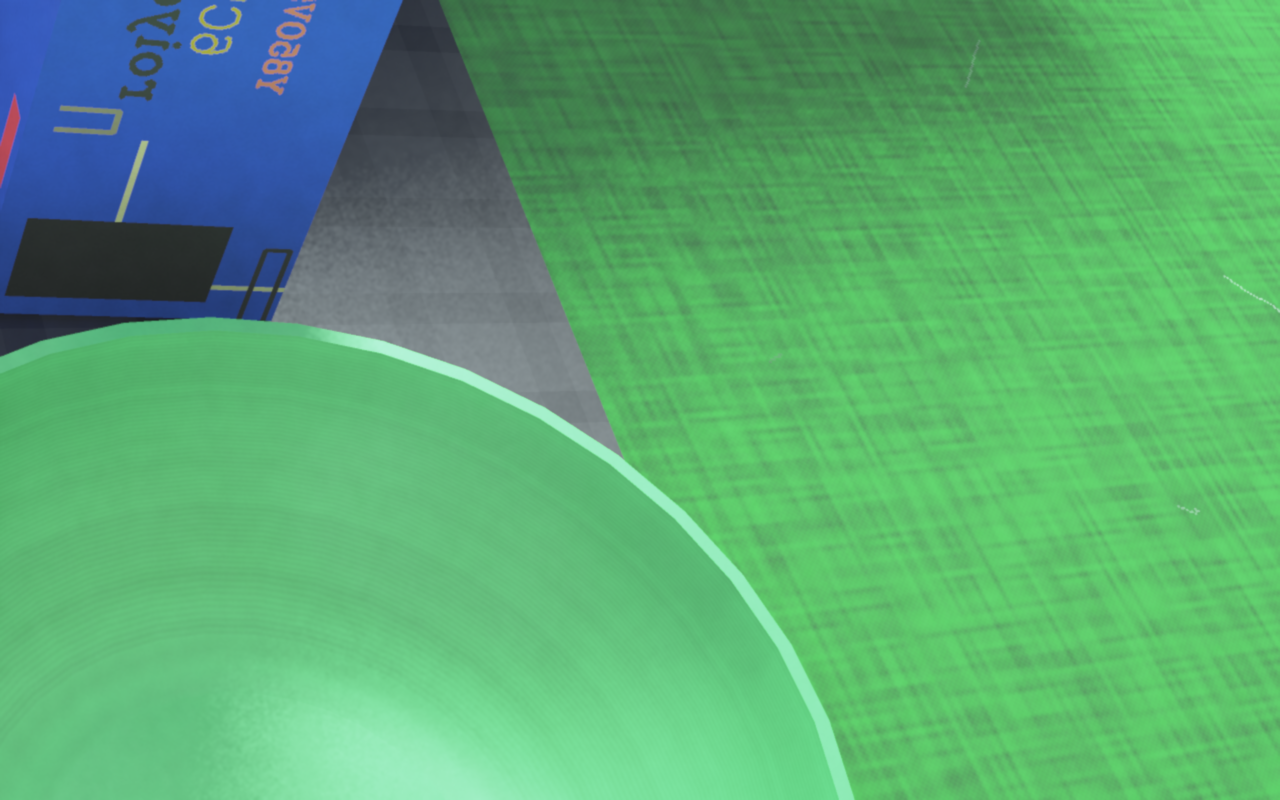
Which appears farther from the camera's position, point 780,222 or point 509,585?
point 780,222

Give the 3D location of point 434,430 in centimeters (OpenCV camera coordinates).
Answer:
(-3.8, 0.6, 47.6)

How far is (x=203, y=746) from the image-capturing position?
0.451 m

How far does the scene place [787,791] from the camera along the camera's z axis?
1.479 feet

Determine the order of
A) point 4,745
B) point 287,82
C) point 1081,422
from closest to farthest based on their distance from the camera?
point 4,745 < point 287,82 < point 1081,422

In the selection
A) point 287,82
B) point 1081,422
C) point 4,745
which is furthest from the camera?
point 1081,422

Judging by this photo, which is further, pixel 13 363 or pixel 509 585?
pixel 509 585

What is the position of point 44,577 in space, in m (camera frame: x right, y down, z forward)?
(-0.103, 0.031, 0.448)

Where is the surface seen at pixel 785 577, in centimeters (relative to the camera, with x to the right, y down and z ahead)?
(3.0, 3.7, 53.6)

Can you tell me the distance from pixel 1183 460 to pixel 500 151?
6.86 inches

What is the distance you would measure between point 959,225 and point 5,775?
0.957 feet

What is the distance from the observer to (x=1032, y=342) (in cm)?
61.5

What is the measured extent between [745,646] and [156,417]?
112 mm

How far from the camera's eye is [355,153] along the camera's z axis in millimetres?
568

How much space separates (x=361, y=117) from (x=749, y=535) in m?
0.129

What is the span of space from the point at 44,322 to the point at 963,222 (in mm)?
236

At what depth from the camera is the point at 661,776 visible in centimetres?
46.4

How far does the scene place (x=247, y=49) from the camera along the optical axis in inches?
18.26

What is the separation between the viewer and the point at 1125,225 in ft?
2.161

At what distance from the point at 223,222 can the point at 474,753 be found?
11.3 centimetres

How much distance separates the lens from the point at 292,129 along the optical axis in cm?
48.3

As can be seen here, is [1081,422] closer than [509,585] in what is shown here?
No

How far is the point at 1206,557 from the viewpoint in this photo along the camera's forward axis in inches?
23.16
